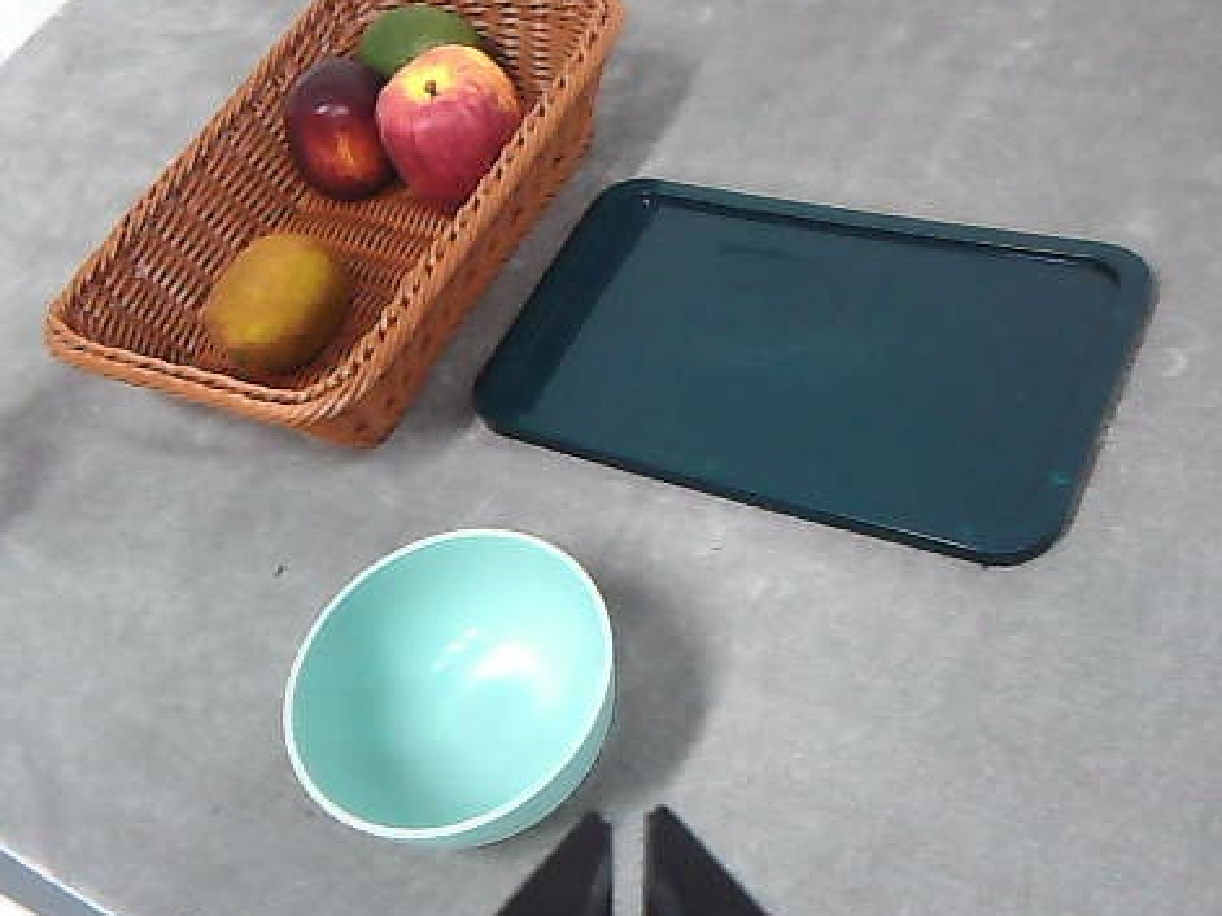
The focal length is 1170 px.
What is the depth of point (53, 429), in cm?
61.2
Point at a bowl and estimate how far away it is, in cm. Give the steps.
Position in the image: (452, 686)
Endpoints: (286, 688), (616, 688)
Apparent size = 616 − 286 = 330 px
True size ≈ 11.8 cm
Depth = focal length × true size ÷ apparent size = 1170 × 11.8 ÷ 330 = 41.8 cm
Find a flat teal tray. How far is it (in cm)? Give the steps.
Position in the image: (826, 361)
Endpoints: (542, 276), (1105, 419)
Apparent size = √((1105 − 542)² + (419 − 276)²) = 581 px
True size ≈ 27.0 cm
Depth = focal length × true size ÷ apparent size = 1170 × 27.0 ÷ 581 = 54.4 cm
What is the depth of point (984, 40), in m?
0.601
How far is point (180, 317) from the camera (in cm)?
60.5
